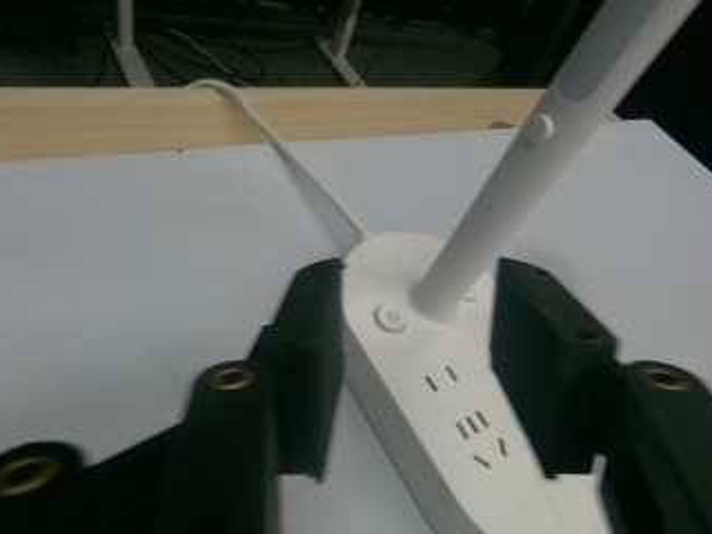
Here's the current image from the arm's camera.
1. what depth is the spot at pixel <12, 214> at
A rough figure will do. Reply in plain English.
It's 241 millimeters away.
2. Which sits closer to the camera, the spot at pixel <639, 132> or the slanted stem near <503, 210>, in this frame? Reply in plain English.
The slanted stem near <503, 210> is closest.
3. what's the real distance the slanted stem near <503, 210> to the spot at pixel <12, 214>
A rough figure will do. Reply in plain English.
Best guess: 232 millimeters.
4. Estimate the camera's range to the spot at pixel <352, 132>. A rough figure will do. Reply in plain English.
Its depth is about 416 millimeters.
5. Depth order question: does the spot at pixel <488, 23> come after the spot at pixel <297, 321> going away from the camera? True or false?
True
